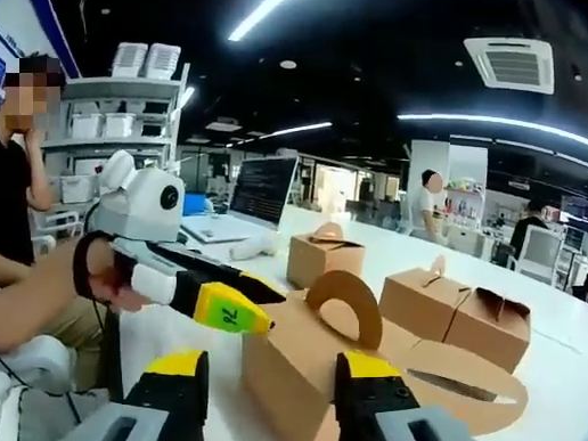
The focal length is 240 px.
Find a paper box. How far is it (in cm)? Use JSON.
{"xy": [317, 252], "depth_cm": 36.3}
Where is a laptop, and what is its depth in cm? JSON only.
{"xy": [261, 192], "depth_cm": 83.4}
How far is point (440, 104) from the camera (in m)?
2.53
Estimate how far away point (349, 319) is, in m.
0.15
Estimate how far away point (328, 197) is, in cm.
539.1
